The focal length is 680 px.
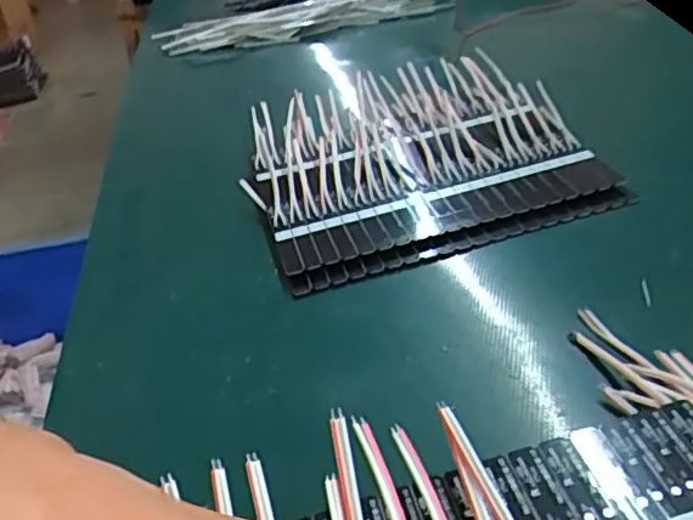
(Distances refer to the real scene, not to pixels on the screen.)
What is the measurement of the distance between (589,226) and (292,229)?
0.490ft

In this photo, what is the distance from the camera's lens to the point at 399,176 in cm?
38.3

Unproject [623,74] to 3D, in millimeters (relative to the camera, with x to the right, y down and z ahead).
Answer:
(315, -211, 762)

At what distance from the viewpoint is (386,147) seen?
0.409 meters

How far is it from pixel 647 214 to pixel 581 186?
0.035 metres

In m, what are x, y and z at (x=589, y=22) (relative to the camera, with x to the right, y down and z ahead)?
(0.233, -0.228, 0.642)

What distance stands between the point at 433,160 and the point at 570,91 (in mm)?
478

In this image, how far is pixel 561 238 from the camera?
1.059ft

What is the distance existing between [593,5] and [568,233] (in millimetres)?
385

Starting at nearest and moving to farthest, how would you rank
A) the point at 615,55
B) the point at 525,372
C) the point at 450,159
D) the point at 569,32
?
the point at 525,372
the point at 450,159
the point at 569,32
the point at 615,55

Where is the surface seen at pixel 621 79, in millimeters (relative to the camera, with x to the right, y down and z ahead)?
(319, -209, 775)

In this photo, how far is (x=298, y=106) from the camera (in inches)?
18.24

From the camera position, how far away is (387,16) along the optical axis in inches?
26.92

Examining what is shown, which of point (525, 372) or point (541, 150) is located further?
point (541, 150)

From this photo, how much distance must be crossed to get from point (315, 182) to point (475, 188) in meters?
0.092

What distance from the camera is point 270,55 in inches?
26.30

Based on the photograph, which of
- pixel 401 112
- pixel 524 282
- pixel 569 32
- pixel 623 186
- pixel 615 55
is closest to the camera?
pixel 524 282

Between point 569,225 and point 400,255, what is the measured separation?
0.277 ft

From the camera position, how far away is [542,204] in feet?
1.105

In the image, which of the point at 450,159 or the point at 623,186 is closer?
the point at 623,186

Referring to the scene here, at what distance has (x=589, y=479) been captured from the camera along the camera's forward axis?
0.173m

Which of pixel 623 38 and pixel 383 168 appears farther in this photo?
pixel 623 38

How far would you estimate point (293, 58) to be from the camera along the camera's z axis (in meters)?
0.658
